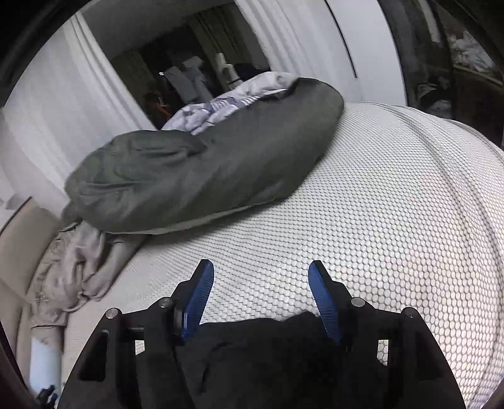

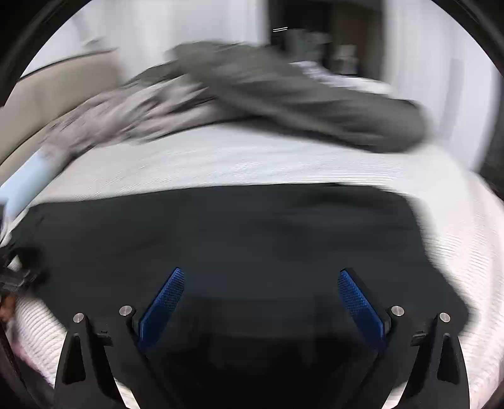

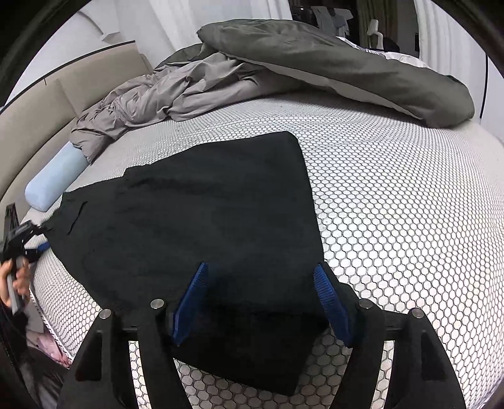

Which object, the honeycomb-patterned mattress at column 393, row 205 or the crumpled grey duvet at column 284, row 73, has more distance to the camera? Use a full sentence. Out of the honeycomb-patterned mattress at column 393, row 205 and the crumpled grey duvet at column 284, row 73, the one further from the camera is the crumpled grey duvet.
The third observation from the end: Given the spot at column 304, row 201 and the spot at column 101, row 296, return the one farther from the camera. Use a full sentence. Of the spot at column 304, row 201 and the spot at column 101, row 296, the camera is farther from the spot at column 101, row 296.
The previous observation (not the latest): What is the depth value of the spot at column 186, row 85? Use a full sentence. The distance between the camera and the spot at column 186, row 85 comes out to 522 mm.
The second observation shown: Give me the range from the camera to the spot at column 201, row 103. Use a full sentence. Relative to the camera, the spot at column 201, row 103 sits at a depth of 546 mm.
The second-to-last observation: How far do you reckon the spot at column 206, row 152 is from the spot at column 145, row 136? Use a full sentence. The Euclidean distance from the spot at column 206, row 152 to the spot at column 145, row 136 measures 343 mm.
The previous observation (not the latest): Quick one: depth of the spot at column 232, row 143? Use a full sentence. The distance between the camera and the spot at column 232, row 143 comes out to 432 mm.
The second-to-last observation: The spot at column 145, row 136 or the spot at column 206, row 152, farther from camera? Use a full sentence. Looking at the spot at column 145, row 136 and the spot at column 206, row 152, the one further back is the spot at column 145, row 136.
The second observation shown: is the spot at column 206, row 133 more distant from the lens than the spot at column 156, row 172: Yes
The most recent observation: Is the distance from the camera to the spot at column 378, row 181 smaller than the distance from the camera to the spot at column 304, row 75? Yes
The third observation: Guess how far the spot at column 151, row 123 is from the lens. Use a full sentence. The spot at column 151, row 123 lies at roughly 597 mm from the camera.
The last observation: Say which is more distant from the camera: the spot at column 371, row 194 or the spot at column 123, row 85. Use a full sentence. Of the two, the spot at column 371, row 194 and the spot at column 123, row 85, the farther is the spot at column 123, row 85.
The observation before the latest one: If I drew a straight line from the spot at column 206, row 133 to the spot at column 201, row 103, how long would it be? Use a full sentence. The actual distance between the spot at column 206, row 133 and the spot at column 201, row 103 is close to 149 mm.
